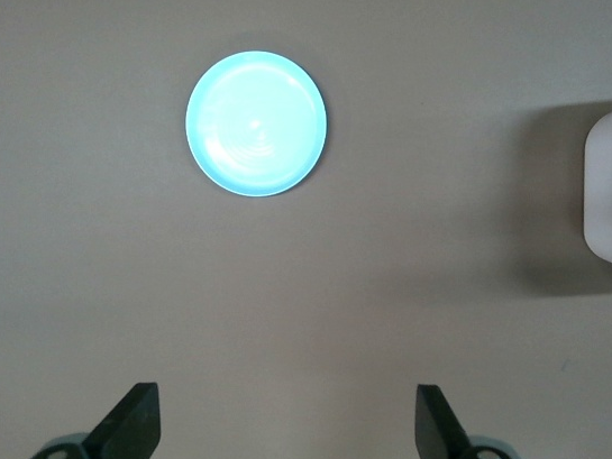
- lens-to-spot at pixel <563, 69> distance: 55.9 centimetres
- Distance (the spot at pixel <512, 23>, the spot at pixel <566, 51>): 7.9 centimetres
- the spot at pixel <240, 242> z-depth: 61.1 centimetres
